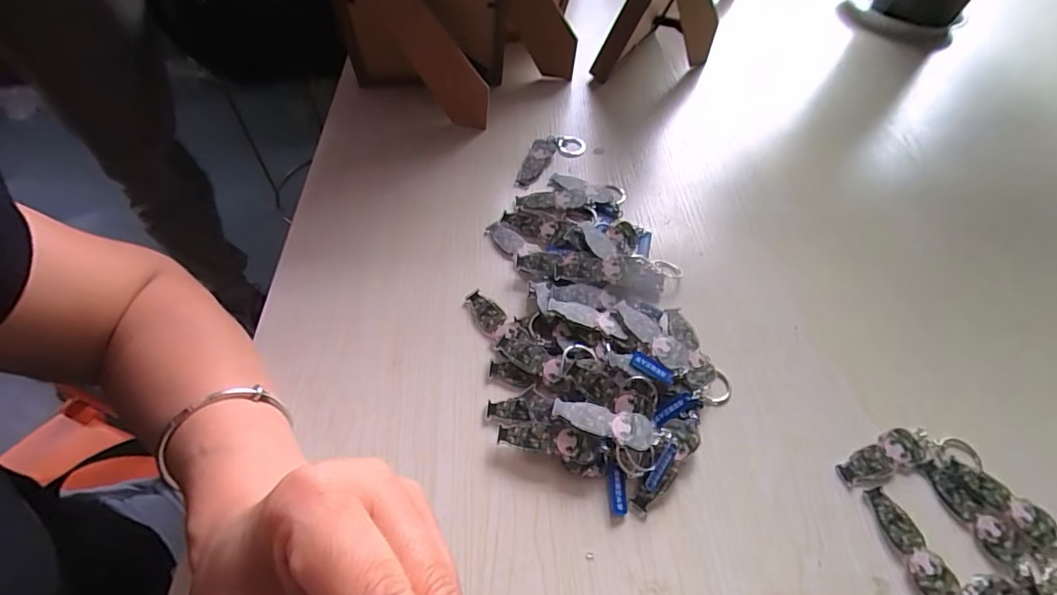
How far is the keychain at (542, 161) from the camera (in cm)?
44.8
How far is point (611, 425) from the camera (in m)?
0.280
